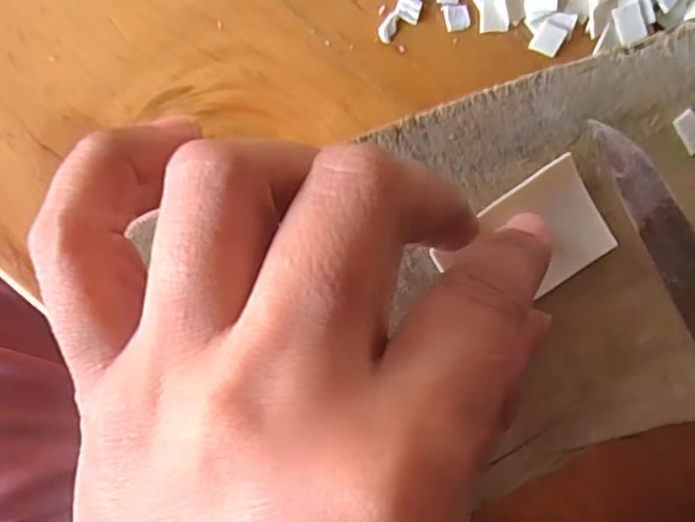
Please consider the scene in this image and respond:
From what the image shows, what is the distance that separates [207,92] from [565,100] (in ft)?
0.30

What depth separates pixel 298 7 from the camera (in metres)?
0.17

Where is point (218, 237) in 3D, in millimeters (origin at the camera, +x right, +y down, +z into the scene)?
(-21, -4, 108)

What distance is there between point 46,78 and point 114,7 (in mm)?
25

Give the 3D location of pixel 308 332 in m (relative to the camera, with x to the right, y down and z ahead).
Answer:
(-0.006, 0.011, 0.101)

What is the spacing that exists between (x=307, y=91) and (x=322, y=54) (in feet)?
0.03

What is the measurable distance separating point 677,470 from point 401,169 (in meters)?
0.13

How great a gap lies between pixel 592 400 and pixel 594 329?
0.061 feet

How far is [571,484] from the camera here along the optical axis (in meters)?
0.18

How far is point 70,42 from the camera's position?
0.17 meters

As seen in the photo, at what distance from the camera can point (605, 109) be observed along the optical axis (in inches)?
6.43

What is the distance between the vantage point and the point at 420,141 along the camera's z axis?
160mm

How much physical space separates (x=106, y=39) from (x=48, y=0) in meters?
0.02

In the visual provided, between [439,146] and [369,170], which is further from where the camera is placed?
[439,146]

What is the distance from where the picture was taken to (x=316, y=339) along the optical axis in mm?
101

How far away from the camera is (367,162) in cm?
10.9

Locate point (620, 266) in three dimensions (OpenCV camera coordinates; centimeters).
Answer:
(7.0, 0.1, 16.3)

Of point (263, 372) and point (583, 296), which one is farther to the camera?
point (583, 296)

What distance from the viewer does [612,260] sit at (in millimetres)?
163

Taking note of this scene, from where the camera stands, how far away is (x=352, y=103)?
0.568ft

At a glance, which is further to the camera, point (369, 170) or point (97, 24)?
point (97, 24)
